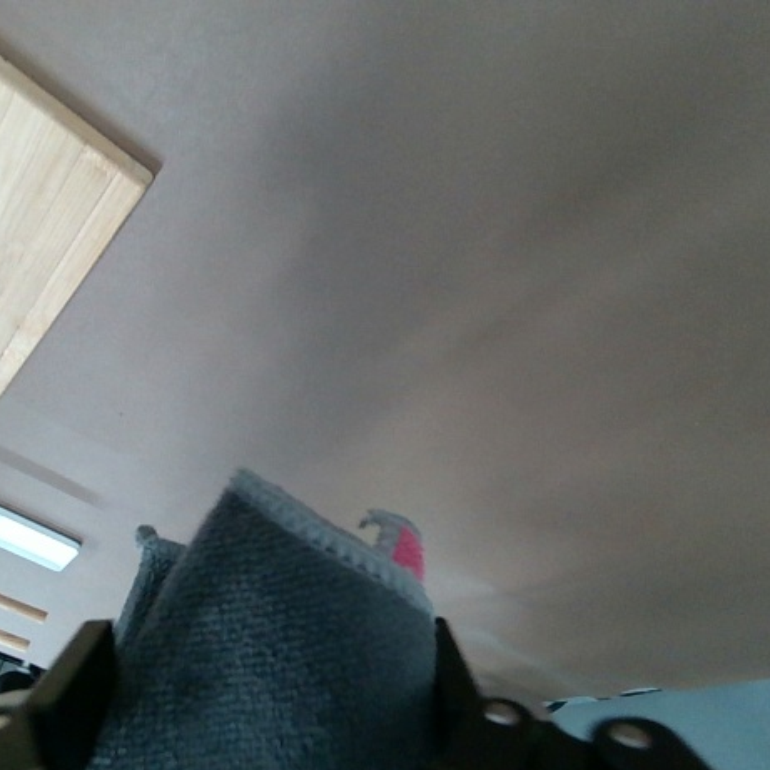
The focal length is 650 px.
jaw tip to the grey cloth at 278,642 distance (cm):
3.5
